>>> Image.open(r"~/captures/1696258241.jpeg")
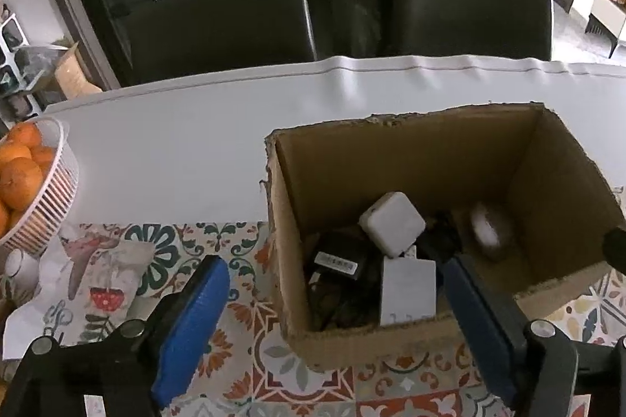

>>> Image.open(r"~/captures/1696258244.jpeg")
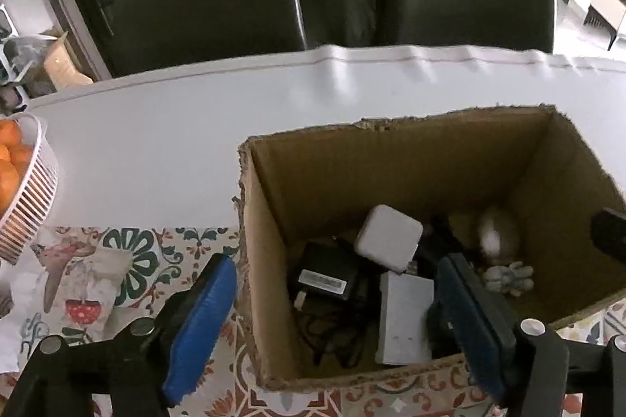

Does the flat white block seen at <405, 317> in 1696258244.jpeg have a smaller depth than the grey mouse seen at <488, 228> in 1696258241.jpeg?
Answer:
yes
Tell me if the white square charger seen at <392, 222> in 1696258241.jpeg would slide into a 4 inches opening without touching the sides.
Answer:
yes
